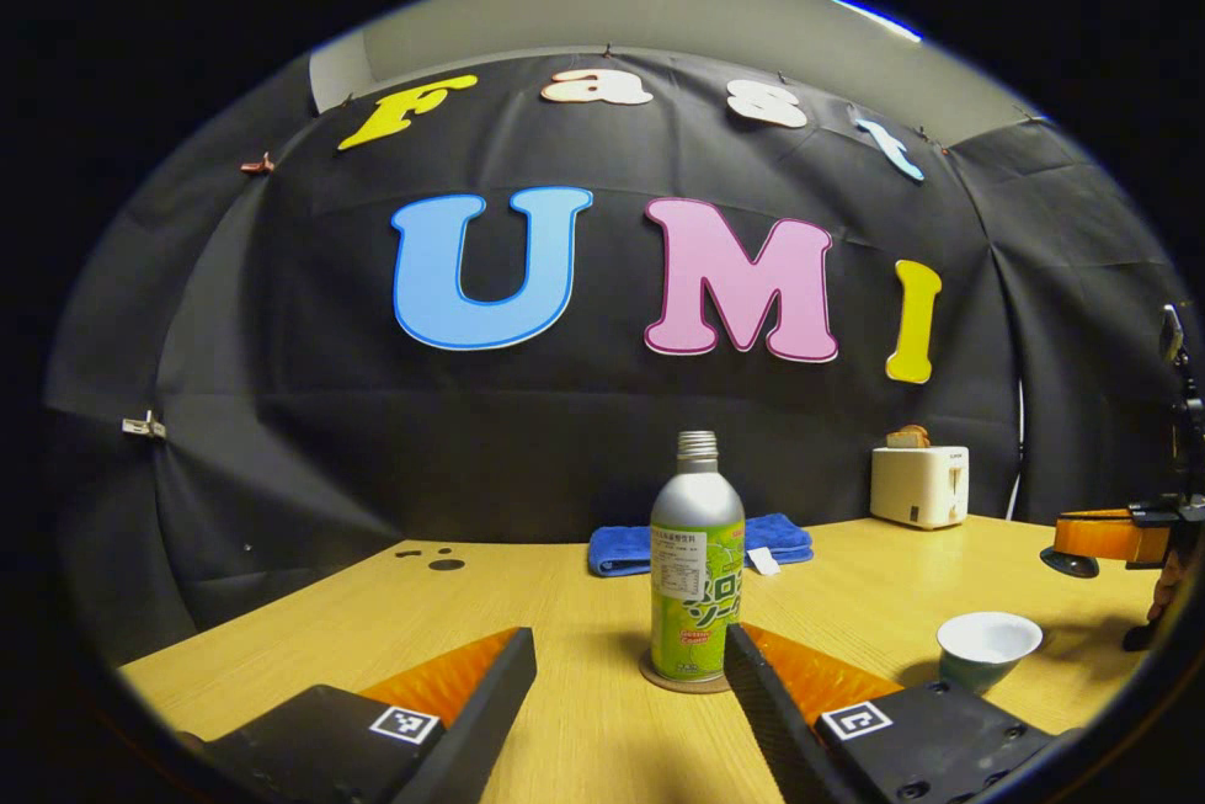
Query: Would a camera move just long enough to touch the white toaster be too short to touch the bottle at (696, 515)?
A: no
B: yes
Result: A
Query: In this frame rotated by 180 degrees, is the white toaster to the right or left of the bottle at (696, 515)?
A: left
B: right
Result: A
Query: After turning the image 90 degrees clockwise, is the bottle at (696, 515) above or below the white toaster?
A: below
B: above
Result: B
Query: Leaving out the nearer of the bottle at (696, 515) and the white toaster to the camera, is the bottle at (696, 515) the one left?
A: no
B: yes
Result: A
